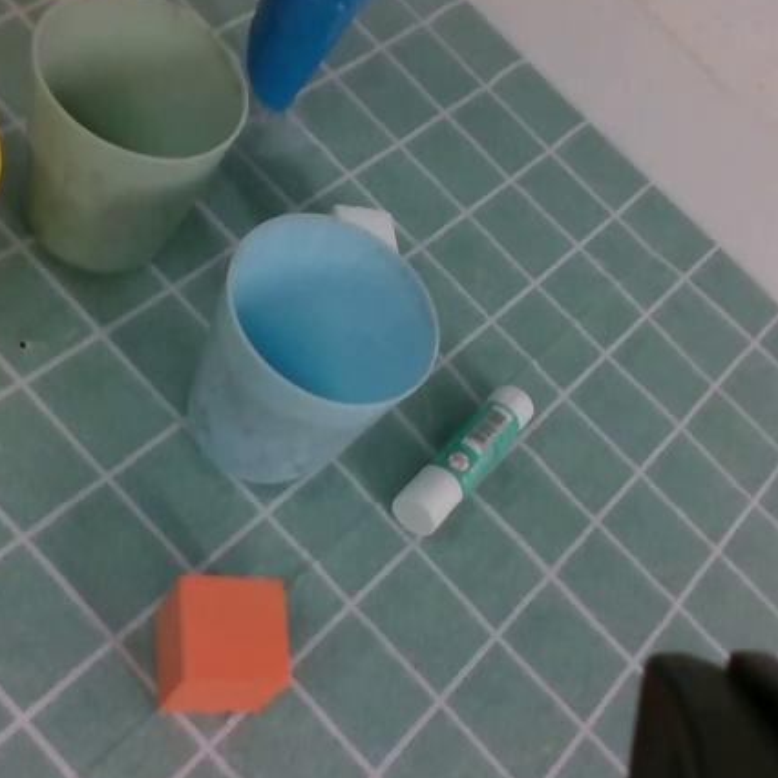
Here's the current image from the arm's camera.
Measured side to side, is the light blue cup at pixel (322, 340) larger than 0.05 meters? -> Yes
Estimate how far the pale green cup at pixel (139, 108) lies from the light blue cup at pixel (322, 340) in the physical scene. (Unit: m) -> Around 0.119 meters
